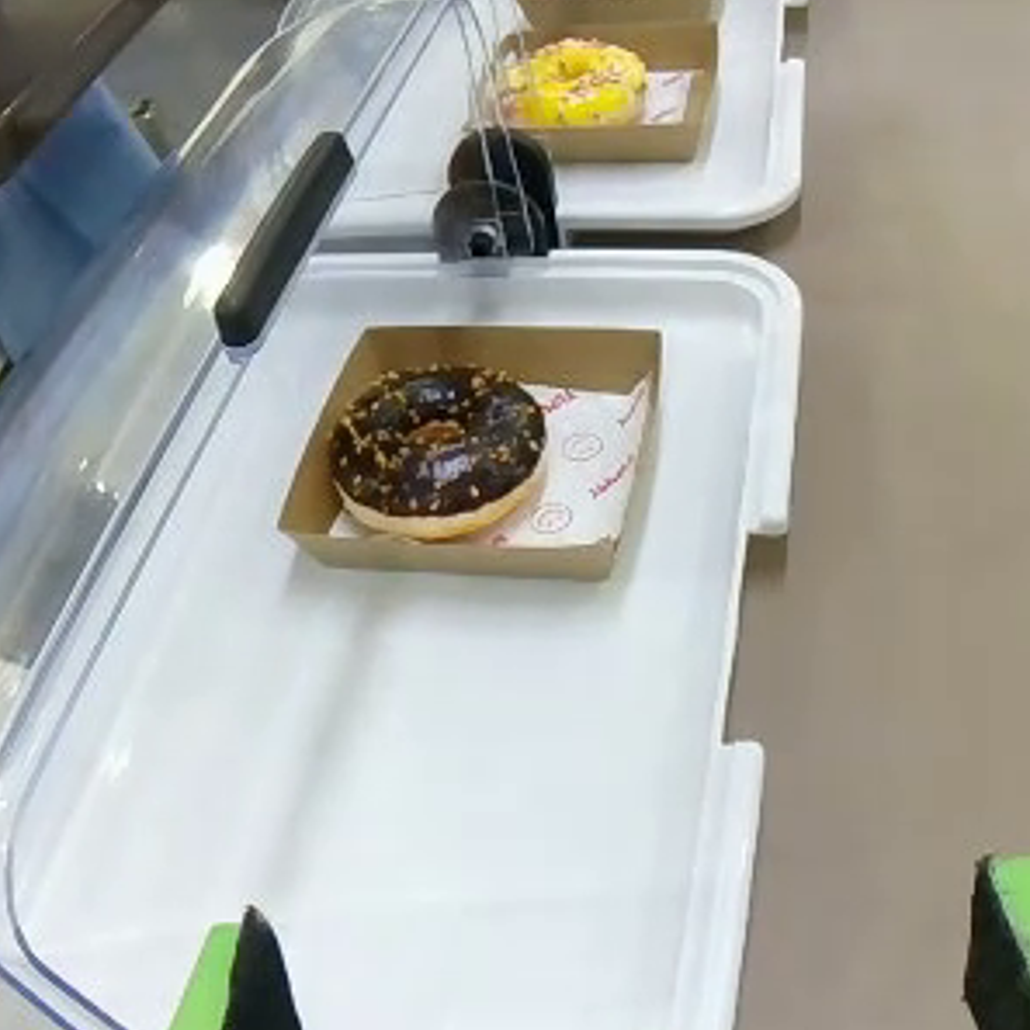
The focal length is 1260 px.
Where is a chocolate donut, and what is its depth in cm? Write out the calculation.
Pixel: (442, 445)
Endpoints: (331, 454), (542, 454)
Span in the image = 542 - 331 = 211 px
Physical span ≈ 9.0 cm
Distance = focal length × physical span / span in the image = 1260 × 9.0 / 211 = 53.7 cm
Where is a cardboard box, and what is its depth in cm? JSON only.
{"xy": [580, 358], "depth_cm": 56.5}
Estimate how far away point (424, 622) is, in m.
0.498
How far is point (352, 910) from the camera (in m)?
0.417
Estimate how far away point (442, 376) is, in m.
0.556
